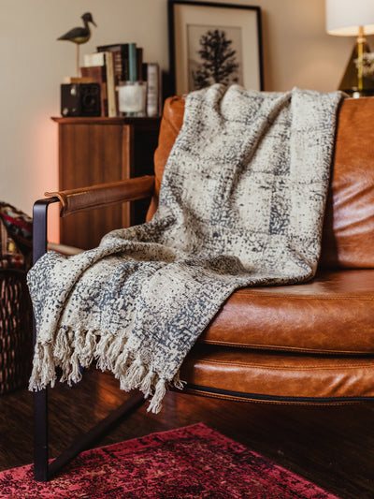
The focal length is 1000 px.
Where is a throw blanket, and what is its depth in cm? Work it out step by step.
Pixel: (194, 239)
Edges: (39, 388), (339, 93)
Apparent size = √((339 − 39)² + (388 − 93)²) = 421 px
Physical size ≈ 109.9 cm
Distance = focal length × physical size ÷ apparent size = 1000 × 109.9 ÷ 421 = 261.0 cm
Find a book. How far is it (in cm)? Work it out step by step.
Pixel: (109, 77)
Edges: (97, 52), (116, 115)
Apparent size = √((116 − 97)² + (115 − 52)²) = 66 px
Physical size ≈ 21.6 cm
Distance = focal length × physical size ÷ apparent size = 1000 × 21.6 ÷ 66 = 327.3 cm
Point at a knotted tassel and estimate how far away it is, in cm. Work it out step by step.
Pixel: (158, 397)
Edges: (153, 413), (164, 379)
Apparent size = √((164 − 153)² + (413 − 379)²) = 36 px
Physical size ≈ 7.8 cm
Distance = focal length × physical size ÷ apparent size = 1000 × 7.8 ÷ 36 = 216.7 cm
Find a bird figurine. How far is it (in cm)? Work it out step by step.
Pixel: (79, 35)
Edges: (77, 75), (87, 12)
Apparent size = √((87 − 77)² + (75 − 12)²) = 64 px
Physical size ≈ 20.7 cm
Distance = focal length × physical size ÷ apparent size = 1000 × 20.7 ÷ 64 = 323.4 cm
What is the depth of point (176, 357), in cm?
220.1
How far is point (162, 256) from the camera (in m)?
2.56
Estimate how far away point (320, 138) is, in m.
2.69
